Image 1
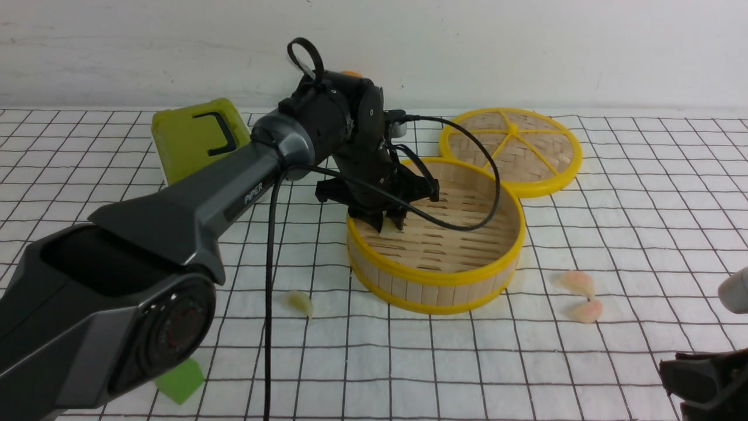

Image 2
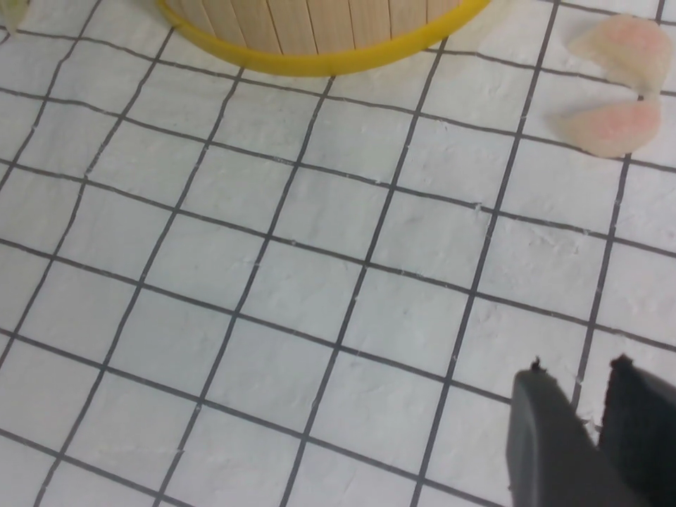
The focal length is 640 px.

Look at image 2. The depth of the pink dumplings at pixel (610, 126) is 295 millimeters.
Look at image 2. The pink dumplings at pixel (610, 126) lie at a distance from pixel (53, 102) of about 288 millimeters.
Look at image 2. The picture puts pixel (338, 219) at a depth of 302 millimeters.
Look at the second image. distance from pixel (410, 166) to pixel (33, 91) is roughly 216 millimeters
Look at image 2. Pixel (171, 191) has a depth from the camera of 320 millimeters.
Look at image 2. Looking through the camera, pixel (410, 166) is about 307 millimeters away.
